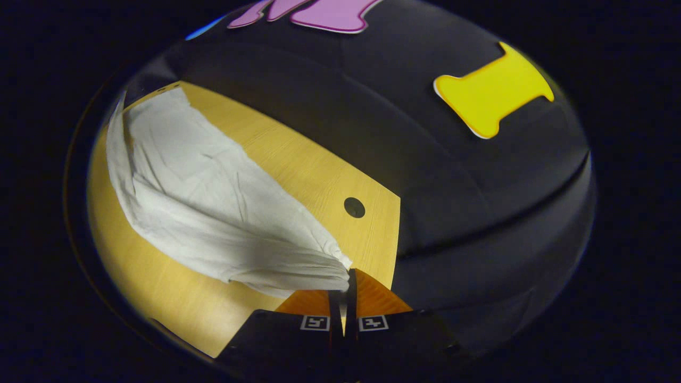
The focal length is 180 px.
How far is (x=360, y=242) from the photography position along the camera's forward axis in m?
0.404

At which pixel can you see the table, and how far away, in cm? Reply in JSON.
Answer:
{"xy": [298, 159], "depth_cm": 44.5}

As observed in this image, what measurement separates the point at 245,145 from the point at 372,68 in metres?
0.358

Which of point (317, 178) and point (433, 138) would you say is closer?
point (433, 138)

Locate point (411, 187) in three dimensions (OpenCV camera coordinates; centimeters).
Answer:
(23.1, -3.1, 52.8)

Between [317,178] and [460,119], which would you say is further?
[317,178]

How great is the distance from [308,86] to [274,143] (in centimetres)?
20.0

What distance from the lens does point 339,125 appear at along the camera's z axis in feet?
1.362

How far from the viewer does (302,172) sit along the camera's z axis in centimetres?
43.2

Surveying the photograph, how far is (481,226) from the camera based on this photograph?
464 mm

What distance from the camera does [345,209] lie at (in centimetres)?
43.9

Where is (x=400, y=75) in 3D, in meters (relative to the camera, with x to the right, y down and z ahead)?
(0.118, -0.270, 0.242)

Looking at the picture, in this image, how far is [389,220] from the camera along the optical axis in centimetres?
52.0

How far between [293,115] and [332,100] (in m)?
0.145

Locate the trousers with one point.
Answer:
[202,213]

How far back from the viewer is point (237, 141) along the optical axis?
1.174ft

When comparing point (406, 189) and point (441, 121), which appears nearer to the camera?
point (441, 121)

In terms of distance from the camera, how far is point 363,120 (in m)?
0.374

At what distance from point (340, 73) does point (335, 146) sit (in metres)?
0.259
